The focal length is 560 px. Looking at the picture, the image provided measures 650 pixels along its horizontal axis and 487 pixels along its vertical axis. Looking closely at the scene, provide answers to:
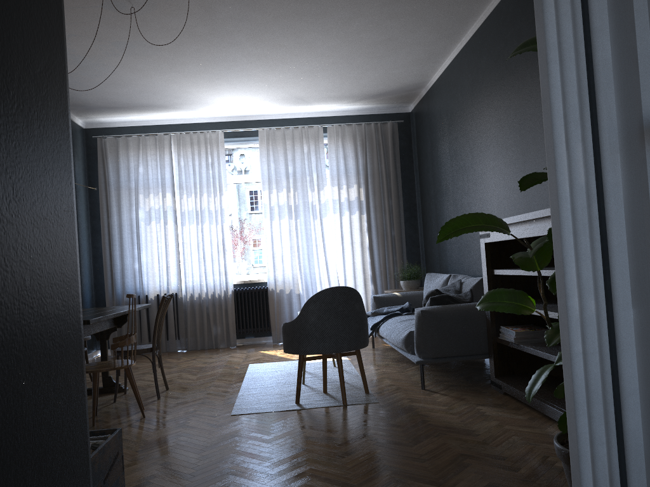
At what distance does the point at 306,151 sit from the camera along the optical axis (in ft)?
24.0

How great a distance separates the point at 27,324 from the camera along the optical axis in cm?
143

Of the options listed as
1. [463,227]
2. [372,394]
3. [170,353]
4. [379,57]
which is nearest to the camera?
[463,227]

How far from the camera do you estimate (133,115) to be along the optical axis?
23.1ft

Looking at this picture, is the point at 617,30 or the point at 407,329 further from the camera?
the point at 407,329

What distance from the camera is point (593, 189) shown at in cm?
72

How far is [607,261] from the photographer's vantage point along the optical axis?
28.2 inches

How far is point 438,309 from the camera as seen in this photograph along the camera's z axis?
4.11 metres

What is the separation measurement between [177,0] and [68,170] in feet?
9.51

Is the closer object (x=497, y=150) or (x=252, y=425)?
(x=252, y=425)

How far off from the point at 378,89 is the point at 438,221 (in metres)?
1.73

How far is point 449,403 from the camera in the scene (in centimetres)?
367

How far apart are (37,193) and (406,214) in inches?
248

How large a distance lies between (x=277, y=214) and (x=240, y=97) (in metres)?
1.52

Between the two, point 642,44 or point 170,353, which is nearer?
point 642,44

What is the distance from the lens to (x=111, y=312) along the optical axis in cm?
403

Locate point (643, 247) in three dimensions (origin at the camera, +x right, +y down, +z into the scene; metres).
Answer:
(0.38, -0.01, 0.68)

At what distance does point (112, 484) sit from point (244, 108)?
5.58 metres

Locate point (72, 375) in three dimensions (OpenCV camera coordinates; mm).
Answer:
(-765, 373, 1701)

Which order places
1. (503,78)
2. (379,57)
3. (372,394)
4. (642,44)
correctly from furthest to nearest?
1. (379,57)
2. (503,78)
3. (372,394)
4. (642,44)

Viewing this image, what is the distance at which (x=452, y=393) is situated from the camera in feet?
12.9

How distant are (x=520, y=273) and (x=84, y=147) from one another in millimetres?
5915

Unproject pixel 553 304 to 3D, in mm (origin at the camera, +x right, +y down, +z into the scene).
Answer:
(1422, 326, 3508)
